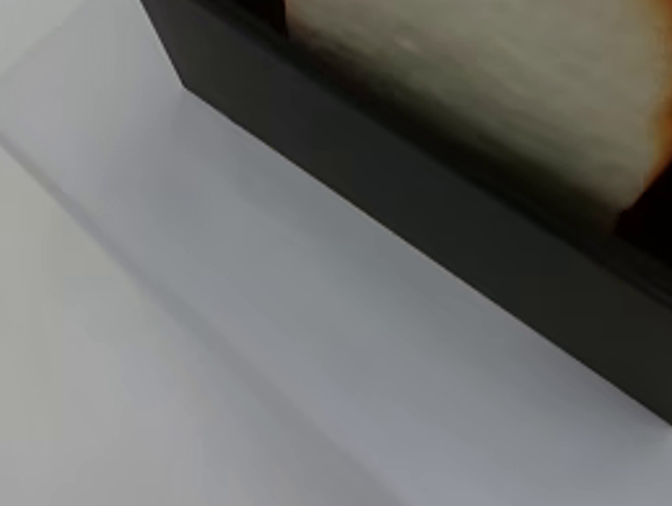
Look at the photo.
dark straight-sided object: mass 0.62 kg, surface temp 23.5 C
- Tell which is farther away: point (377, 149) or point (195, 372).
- point (195, 372)
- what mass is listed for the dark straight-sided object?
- 0.62 kg
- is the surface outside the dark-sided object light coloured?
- yes, light grey-white
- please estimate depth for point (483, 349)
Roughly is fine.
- 240 millimeters
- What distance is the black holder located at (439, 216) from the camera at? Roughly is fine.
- 221 millimeters
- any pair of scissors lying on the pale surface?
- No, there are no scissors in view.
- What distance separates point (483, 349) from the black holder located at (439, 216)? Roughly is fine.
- 46 millimeters
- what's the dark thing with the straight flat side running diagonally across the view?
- looks like a black frame or box edge
